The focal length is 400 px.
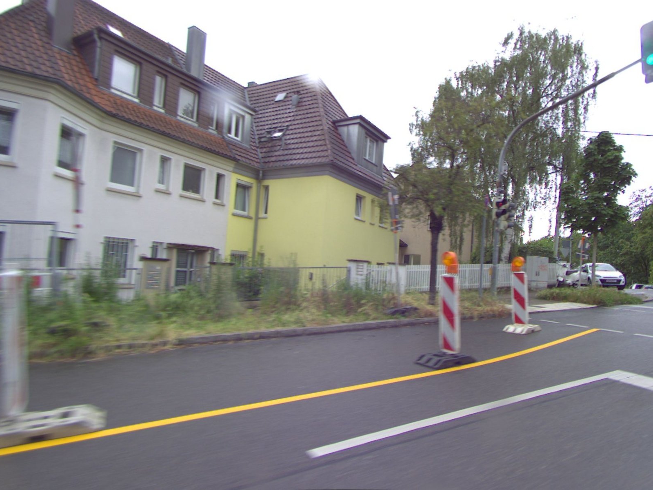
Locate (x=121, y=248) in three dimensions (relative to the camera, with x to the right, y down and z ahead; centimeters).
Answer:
(-676, 10, 1366)

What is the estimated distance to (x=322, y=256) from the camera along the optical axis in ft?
54.7

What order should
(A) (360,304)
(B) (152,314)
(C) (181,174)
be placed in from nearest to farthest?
1. (B) (152,314)
2. (A) (360,304)
3. (C) (181,174)

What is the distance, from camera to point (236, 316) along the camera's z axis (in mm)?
8257

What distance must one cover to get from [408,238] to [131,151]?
19.9 metres

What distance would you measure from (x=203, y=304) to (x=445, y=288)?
202 inches

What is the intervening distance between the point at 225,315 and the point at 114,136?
8263 millimetres

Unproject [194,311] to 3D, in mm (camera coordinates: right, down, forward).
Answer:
(-2644, 1281, 8170)

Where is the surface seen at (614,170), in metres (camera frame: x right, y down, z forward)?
(10.21, -2.55, 13.80)

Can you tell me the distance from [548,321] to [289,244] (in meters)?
11.4

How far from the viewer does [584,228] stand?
14083mm

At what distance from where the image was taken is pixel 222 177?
17.1m

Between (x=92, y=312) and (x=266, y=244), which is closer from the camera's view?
(x=92, y=312)

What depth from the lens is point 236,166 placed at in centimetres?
1758

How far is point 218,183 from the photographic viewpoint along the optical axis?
17082mm

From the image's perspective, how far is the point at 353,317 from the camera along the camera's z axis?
8331 millimetres

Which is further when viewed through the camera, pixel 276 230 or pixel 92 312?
pixel 276 230

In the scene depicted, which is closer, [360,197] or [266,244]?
[266,244]

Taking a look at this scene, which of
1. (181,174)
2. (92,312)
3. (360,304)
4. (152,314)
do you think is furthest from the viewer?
(181,174)

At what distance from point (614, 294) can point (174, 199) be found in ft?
51.4

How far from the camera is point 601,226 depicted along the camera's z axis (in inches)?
536

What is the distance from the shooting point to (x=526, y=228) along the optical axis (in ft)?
62.1

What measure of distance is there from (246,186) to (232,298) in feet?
34.8
